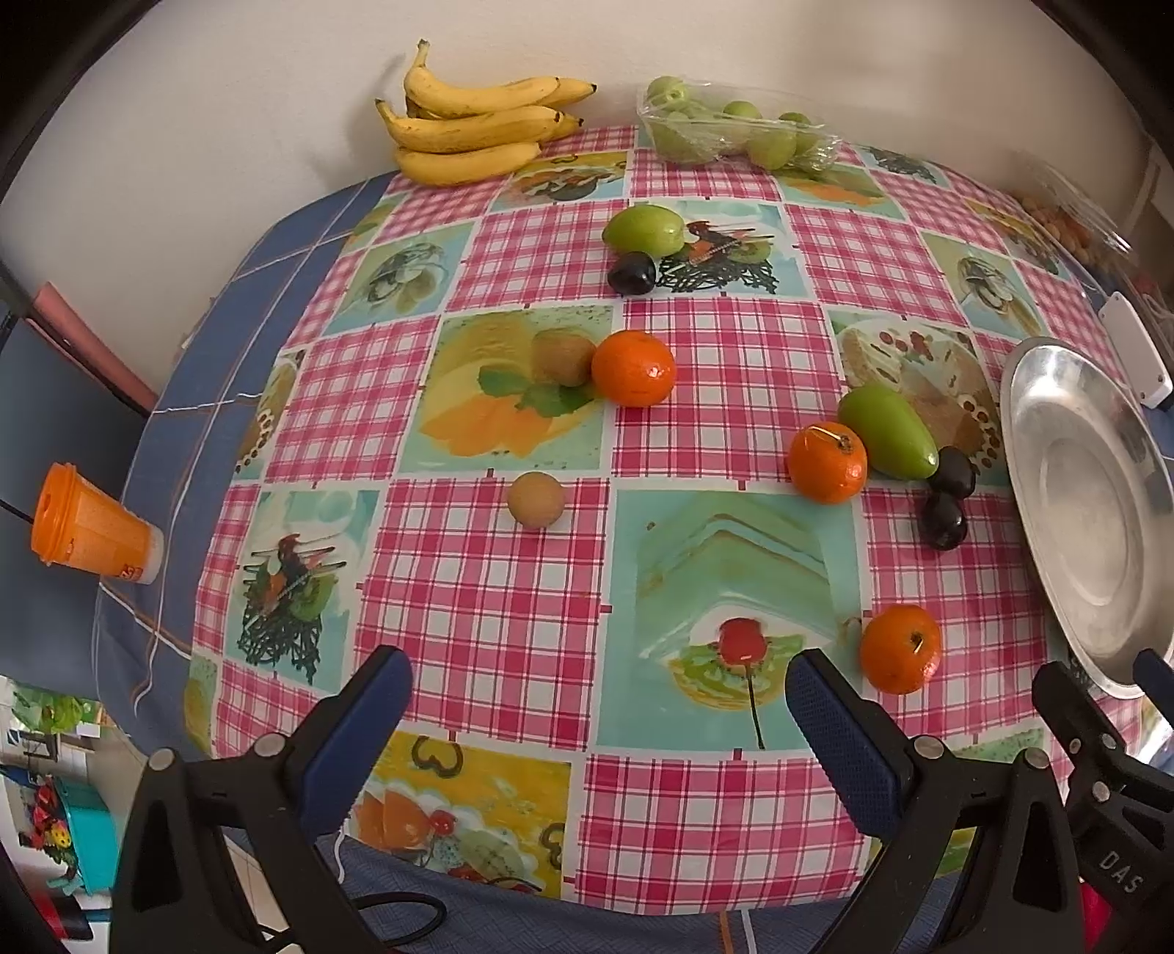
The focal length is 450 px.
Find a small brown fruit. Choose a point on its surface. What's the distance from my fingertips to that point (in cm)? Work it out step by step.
Where the fingertips would meet: at (594, 634), depth ≈ 13.1 cm
Small brown fruit: at (536, 498), depth ≈ 19.6 cm
Forward = object depth - fingertip depth = 19.6 - 13.1 = 6.5 cm
Right of the fingertips ≈ -2.5 cm
Down from the fingertips ≈ -4.3 cm
Distance = √(forward² + right² + down²) = √(6.5² + (-2.5)² + (-4.3)²) = 8.2 cm
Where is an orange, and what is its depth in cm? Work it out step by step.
Position in the image: (633, 369)
Edges: (591, 368), (676, 368)
Apparent span = 676 - 591 = 85 px
Actual span ≈ 4.0 cm
Distance from the camera = focal length · actual span / apparent span = 450 · 4.0 / 85 = 21.2 cm
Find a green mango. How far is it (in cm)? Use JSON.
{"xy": [899, 445], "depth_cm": 17.0}
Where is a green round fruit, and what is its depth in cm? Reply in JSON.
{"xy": [654, 230], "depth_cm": 24.1}
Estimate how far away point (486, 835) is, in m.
0.159
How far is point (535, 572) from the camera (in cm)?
20.4
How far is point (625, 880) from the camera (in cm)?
14.4
